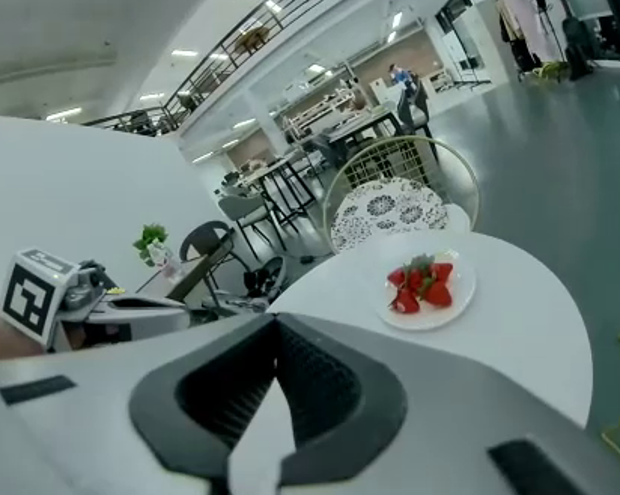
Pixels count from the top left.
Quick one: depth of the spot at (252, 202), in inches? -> 85.8in
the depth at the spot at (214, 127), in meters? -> 4.634m
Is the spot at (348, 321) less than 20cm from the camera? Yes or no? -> no
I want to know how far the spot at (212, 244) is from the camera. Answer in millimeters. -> 2136mm
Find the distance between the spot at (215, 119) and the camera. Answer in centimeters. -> 447.3cm
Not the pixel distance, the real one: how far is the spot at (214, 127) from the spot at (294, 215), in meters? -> 3.597m
